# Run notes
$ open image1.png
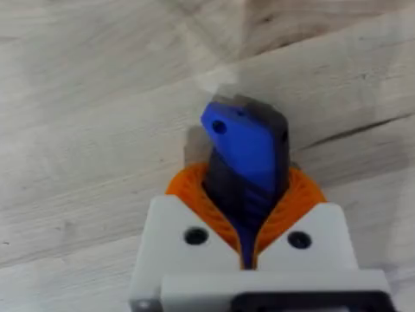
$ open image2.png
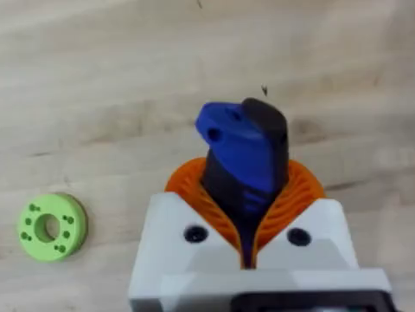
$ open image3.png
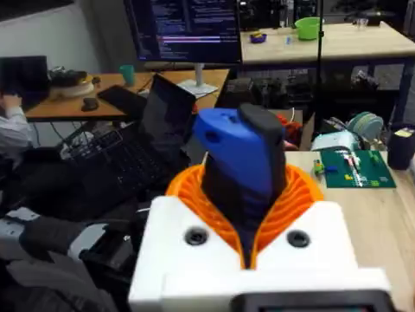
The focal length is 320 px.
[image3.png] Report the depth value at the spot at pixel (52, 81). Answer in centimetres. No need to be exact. 183
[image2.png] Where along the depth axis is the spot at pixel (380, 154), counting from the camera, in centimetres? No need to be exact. 39
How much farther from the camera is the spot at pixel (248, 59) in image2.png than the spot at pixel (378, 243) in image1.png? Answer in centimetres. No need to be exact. 21
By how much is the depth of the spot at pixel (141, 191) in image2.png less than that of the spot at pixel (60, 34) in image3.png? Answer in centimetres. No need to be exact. 247
